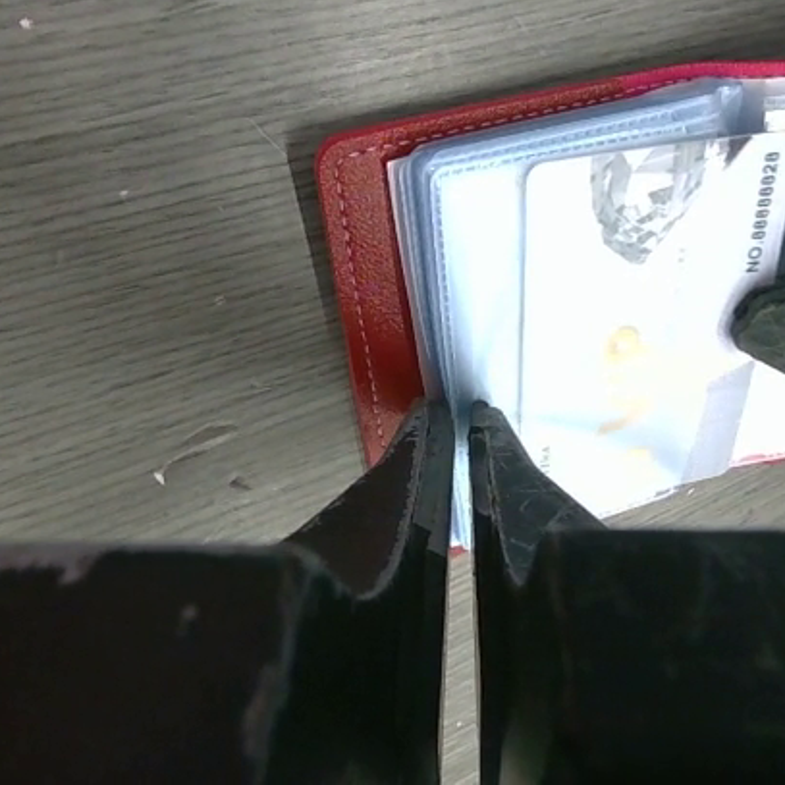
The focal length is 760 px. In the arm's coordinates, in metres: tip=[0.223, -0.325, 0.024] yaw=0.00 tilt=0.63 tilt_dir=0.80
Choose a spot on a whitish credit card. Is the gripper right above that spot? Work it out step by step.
Whitish credit card: pixel (627, 313)
Spot straight below the gripper: (432, 392)
Error right in the image ≈ 0.033 m
Error up in the image ≈ 0.019 m
Image right, in the arm's axes = (cos(yaw), sin(yaw)) = (cos(0.00), sin(0.00)) = (1.000, 0.000)
Image up, in the arm's axes = (-sin(yaw), cos(yaw)) = (0.000, 1.000)
Move = error right · image right + error up · image up = 0.033 · (1.000, 0.000) + 0.019 · (0.000, 1.000) = (0.033, 0.019) m
Target = tip + move = (0.223, -0.325) + (0.033, 0.019) = (0.256, -0.306) m
Distance to move = √(0.033² + 0.019²) = 0.038 m
Lined up (within 0.02 m)? 0.038 ≥ 0.02, so no
